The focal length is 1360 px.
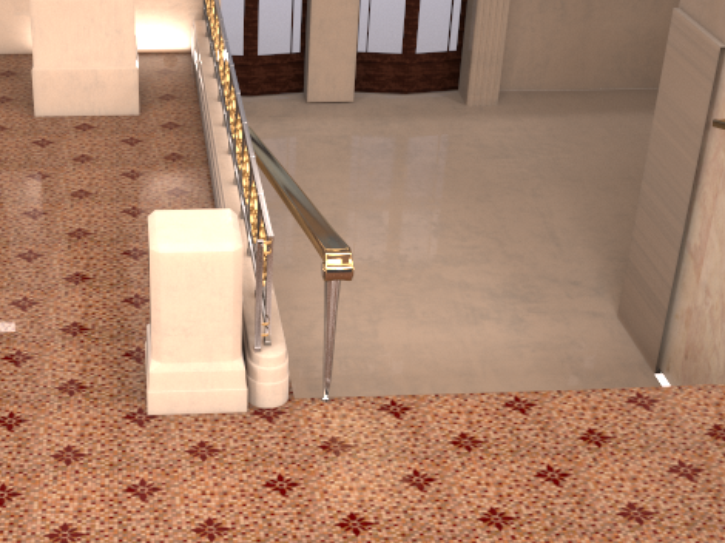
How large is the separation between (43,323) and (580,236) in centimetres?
918

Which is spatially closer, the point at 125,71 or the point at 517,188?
the point at 125,71

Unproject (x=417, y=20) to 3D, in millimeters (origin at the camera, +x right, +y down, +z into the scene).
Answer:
(687, -3236, 18075)

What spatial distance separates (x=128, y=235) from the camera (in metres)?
7.51

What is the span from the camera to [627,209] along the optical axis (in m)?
15.6

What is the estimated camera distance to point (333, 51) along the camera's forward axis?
17.8 metres

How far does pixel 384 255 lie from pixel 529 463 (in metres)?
8.52

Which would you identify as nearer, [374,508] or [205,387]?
[374,508]

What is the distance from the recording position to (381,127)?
17.5m

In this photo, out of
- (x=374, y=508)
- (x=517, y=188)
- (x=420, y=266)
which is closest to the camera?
(x=374, y=508)

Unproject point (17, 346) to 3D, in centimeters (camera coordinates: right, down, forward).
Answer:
(-164, 35, 637)

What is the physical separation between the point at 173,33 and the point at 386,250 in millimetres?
4630

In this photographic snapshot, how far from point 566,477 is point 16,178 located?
407 centimetres

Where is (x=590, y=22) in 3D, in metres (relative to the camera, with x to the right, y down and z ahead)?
(2.98, -3.28, 18.67)

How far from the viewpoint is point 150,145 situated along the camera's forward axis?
8686mm

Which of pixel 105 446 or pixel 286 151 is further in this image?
pixel 286 151

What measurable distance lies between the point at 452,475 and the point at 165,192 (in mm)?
3147

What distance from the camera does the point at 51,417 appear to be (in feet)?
19.2

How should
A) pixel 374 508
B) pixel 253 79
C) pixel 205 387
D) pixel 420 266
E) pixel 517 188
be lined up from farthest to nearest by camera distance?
1. pixel 253 79
2. pixel 517 188
3. pixel 420 266
4. pixel 205 387
5. pixel 374 508

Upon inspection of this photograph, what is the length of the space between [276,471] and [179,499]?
45 centimetres

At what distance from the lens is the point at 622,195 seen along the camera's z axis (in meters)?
15.9

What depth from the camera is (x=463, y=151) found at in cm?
1686

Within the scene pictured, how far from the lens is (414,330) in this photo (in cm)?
1283
